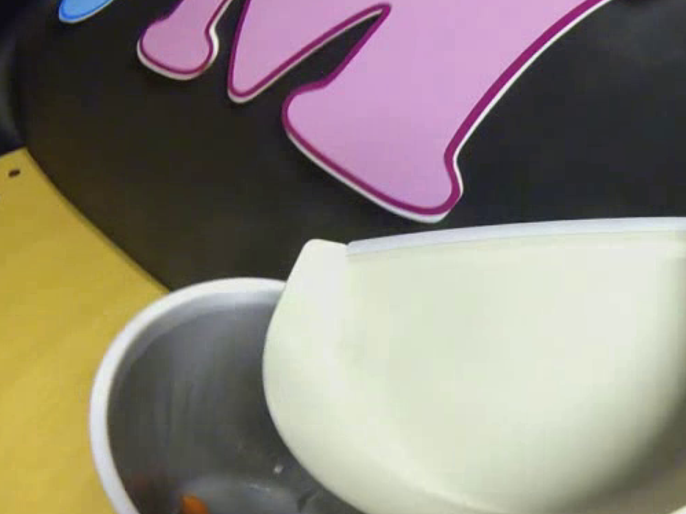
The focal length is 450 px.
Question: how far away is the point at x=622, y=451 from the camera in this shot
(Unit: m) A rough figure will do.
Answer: Roughly 0.12 meters.

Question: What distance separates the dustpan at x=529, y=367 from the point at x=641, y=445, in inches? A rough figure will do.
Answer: Roughly 2 inches.

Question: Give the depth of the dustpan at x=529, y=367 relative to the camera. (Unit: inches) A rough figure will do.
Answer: Roughly 6 inches.

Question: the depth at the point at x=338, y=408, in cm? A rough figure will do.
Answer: Roughly 17 centimeters.

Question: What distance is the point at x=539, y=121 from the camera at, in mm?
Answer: Roughly 236 millimeters.

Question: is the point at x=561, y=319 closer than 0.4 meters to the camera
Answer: Yes.

